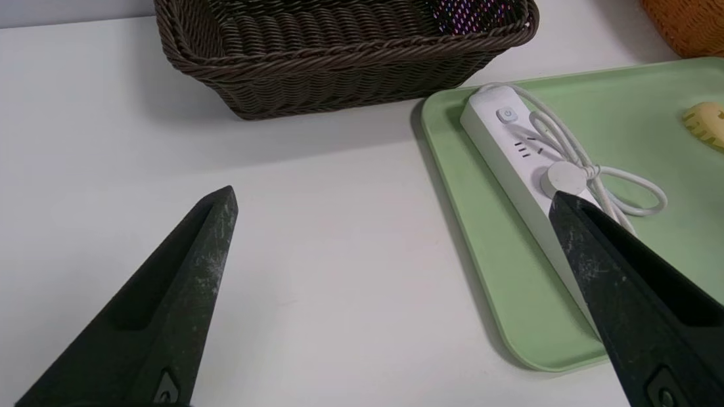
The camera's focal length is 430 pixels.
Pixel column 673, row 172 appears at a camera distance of 404mm.
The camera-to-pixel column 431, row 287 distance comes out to 332mm.
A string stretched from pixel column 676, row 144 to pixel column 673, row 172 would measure 38mm.
